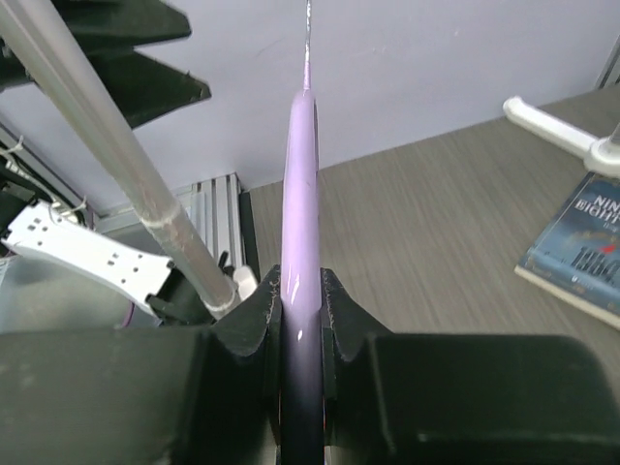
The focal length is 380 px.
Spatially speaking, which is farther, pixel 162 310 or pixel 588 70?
pixel 588 70

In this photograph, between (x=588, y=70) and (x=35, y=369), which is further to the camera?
(x=588, y=70)

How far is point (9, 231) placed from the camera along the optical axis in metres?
0.435

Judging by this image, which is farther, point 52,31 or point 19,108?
point 19,108

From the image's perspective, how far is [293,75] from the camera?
1.972 feet

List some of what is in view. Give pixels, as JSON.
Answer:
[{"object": "lilac hanger", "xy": [301, 214]}]

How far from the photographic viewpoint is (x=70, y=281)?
674 mm

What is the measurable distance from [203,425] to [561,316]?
0.550 m

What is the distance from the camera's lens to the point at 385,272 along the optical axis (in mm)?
556

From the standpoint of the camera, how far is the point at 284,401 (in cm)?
9.2

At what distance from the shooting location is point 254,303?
0.104m

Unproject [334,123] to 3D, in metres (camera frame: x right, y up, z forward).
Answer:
(0.042, 0.195, 0.680)

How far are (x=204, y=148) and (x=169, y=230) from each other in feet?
1.688

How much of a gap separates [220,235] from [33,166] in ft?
1.076

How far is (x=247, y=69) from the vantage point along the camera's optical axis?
583 millimetres

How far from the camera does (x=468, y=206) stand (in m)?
0.591

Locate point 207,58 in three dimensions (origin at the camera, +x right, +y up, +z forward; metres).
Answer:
(-0.154, 0.258, 0.561)

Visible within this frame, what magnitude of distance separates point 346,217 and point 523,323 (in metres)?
0.295
